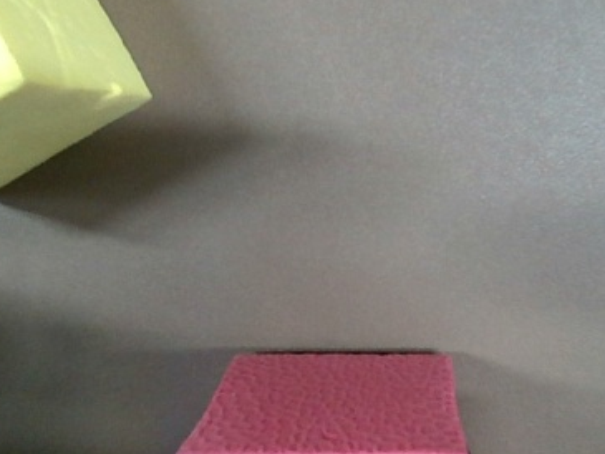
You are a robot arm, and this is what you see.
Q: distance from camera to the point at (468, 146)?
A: 17.3 centimetres
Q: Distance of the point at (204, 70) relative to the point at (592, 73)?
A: 10.6 centimetres
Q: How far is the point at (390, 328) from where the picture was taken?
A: 18.2 centimetres
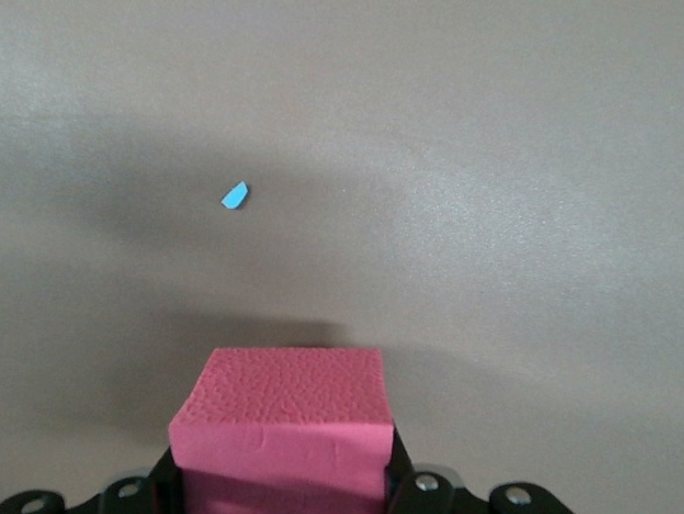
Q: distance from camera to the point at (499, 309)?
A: 21.5 centimetres
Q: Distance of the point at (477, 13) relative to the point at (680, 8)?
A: 8.2 centimetres
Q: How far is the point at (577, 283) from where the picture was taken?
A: 21.5 centimetres
